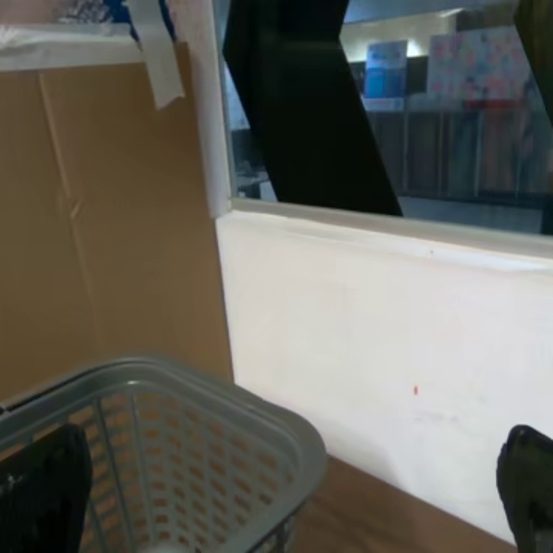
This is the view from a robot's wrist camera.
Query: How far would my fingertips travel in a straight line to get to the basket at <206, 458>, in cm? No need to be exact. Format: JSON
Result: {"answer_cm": 44}
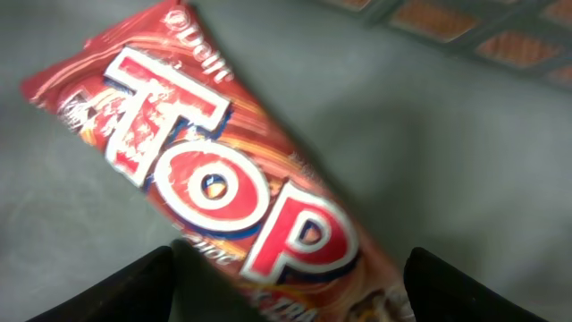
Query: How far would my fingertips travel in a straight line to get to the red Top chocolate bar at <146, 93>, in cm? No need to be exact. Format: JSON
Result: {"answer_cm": 7}
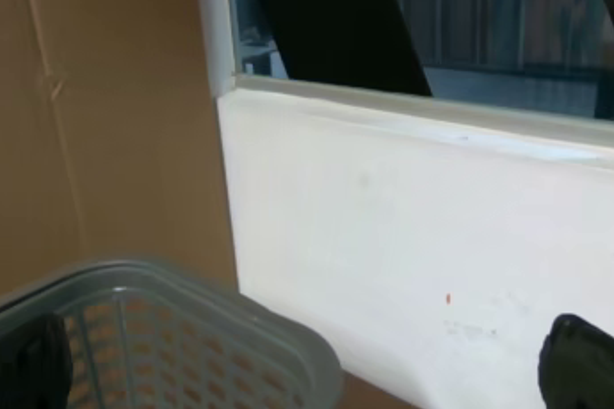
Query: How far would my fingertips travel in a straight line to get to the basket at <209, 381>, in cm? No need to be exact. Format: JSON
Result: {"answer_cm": 43}
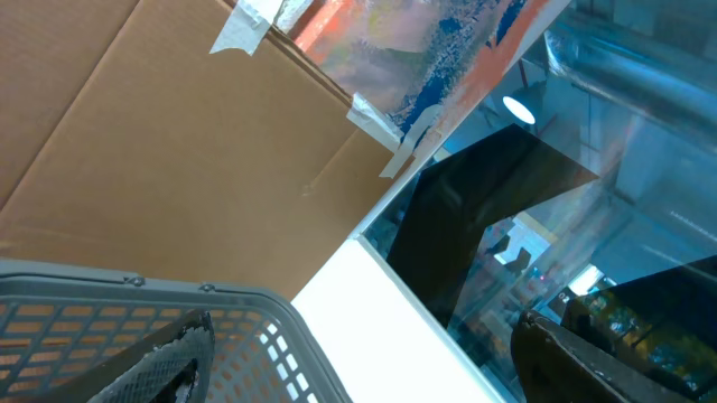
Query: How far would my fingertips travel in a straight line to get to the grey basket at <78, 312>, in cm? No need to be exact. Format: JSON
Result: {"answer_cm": 43}
